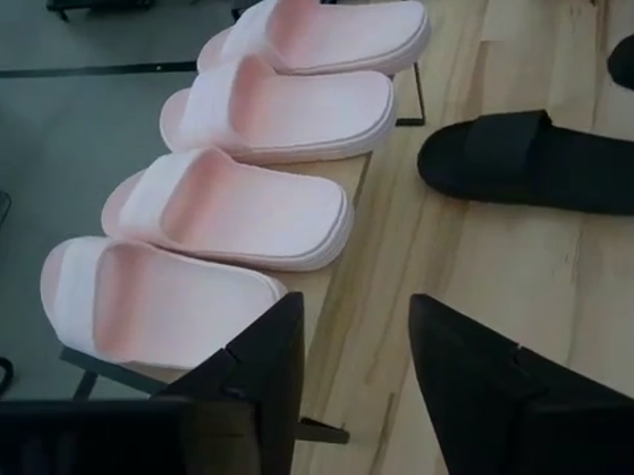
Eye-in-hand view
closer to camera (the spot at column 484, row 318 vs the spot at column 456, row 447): spot at column 456, row 447
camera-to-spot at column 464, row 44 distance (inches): 23
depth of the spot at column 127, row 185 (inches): 16
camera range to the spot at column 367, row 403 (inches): 16
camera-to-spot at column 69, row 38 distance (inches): 112
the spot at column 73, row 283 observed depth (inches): 13
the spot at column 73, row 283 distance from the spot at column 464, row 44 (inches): 22
